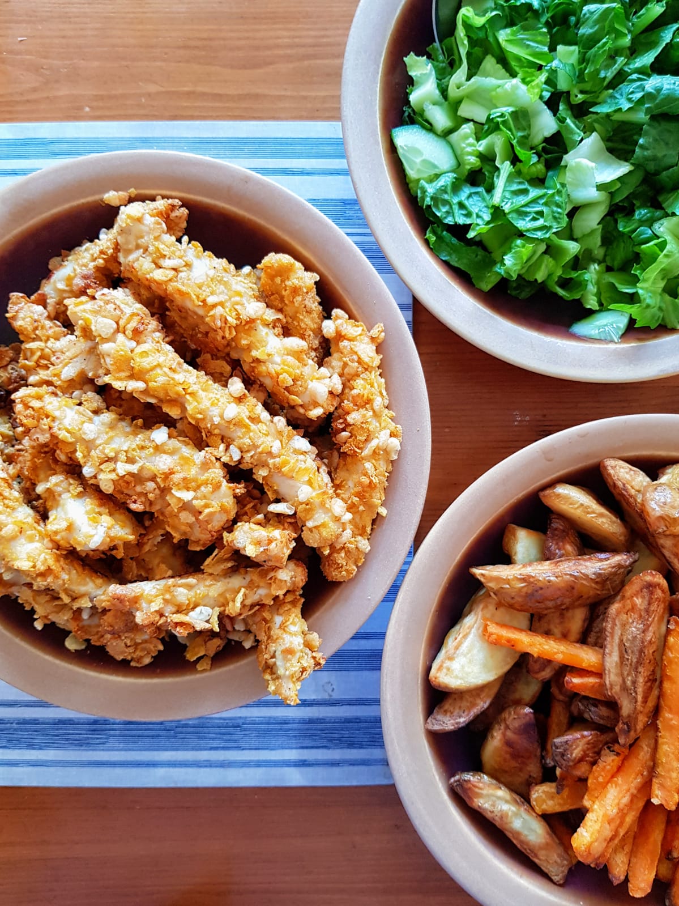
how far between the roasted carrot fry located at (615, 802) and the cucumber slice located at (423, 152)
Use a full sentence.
The real-world distance between the roasted carrot fry located at (615, 802) and the cucumber slice located at (423, 152) is approximately 0.289 meters.
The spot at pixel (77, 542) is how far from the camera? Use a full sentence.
The camera sees the spot at pixel (77, 542) at a depth of 0.409 meters.
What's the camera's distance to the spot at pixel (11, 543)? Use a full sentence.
From the lens, the spot at pixel (11, 543) is about 0.406 meters away.
